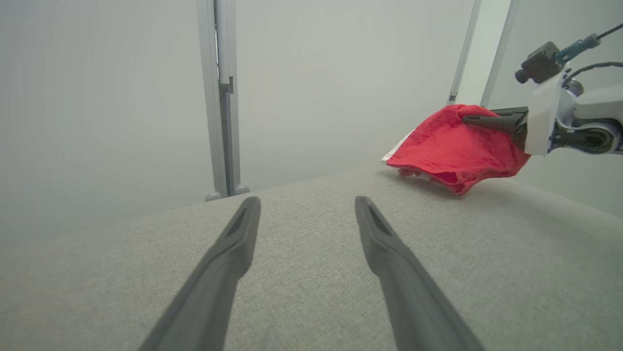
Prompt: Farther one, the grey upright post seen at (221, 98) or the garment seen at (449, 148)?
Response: the grey upright post

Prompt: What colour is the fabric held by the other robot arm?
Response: Bright red

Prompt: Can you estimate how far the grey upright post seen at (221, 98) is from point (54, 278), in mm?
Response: My estimate is 448 mm.

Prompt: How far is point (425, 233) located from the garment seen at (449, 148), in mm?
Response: Close to 184 mm.

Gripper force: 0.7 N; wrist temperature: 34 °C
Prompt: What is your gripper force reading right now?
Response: My gripper force reading is 0.7 N.

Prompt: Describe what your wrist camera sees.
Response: Your open gripper fingers are above a pale grey surface, while another robot arm on the right holds a piece of fabric, with pale walls and metal posts behind.

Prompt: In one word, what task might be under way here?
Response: Folding

